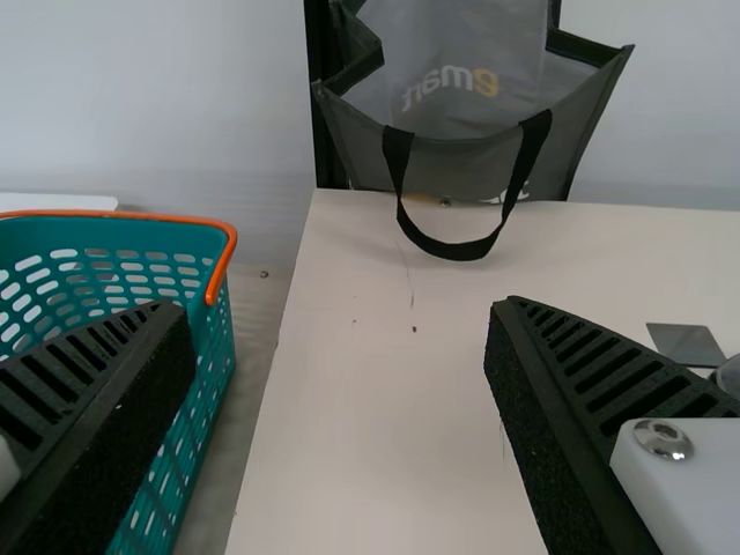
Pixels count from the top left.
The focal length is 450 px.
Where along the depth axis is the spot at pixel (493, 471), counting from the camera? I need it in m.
around 0.340 metres

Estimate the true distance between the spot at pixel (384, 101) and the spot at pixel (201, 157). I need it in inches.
around 16.9 inches

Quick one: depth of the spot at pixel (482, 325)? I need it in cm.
around 43.8 centimetres

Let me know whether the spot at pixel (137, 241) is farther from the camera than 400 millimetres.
yes

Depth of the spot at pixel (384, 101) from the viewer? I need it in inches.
around 18.3 inches

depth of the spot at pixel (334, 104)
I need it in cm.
around 40.5 centimetres

